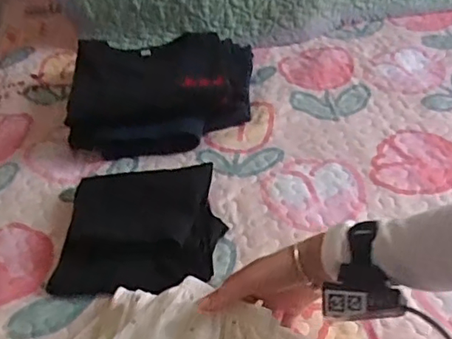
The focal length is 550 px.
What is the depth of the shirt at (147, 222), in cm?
71.3
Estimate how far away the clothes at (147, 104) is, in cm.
92.3
